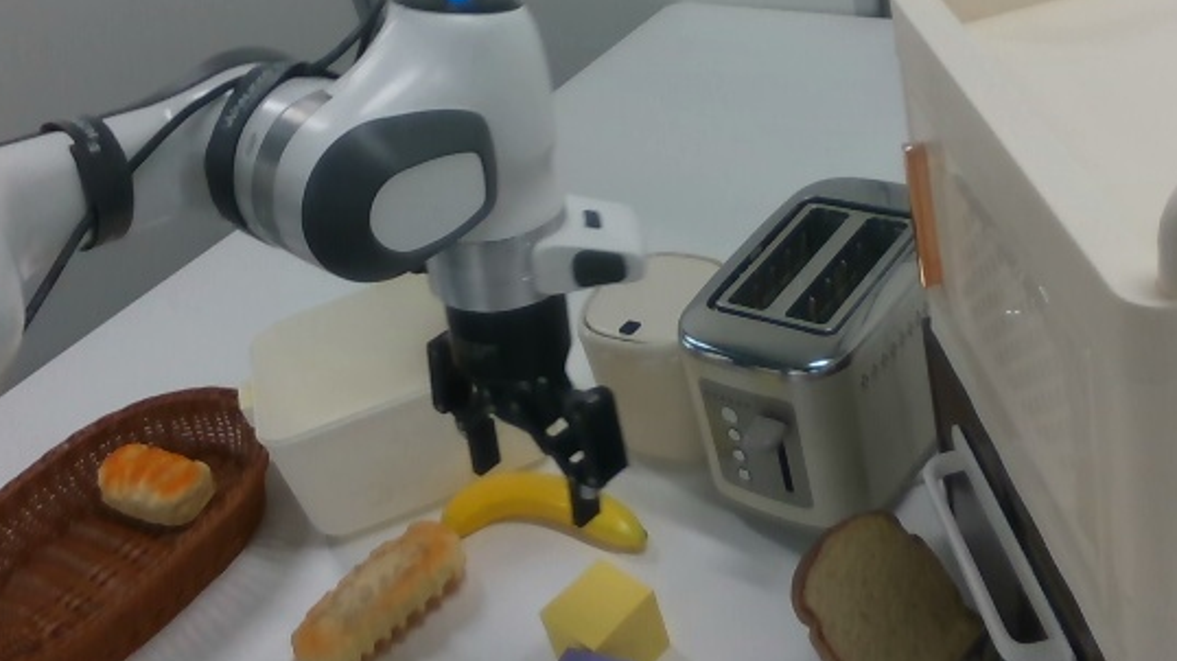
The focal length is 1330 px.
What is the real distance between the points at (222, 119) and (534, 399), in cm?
25.3
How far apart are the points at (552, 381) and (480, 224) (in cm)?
12.4
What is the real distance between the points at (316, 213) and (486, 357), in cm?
17.6
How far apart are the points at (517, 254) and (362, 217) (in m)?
0.120
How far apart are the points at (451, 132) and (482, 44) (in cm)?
5.0
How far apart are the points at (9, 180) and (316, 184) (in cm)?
13.8
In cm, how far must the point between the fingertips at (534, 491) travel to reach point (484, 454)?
4.5
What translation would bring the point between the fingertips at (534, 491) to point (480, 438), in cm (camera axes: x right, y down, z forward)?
-3.8, -3.4, 0.9
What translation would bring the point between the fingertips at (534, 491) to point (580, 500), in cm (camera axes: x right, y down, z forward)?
3.2, -0.2, -4.4
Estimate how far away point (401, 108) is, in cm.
66.7
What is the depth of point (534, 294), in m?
0.765
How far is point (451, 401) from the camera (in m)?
0.891
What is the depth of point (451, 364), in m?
0.868
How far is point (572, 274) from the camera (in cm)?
76.6
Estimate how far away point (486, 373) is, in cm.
79.4
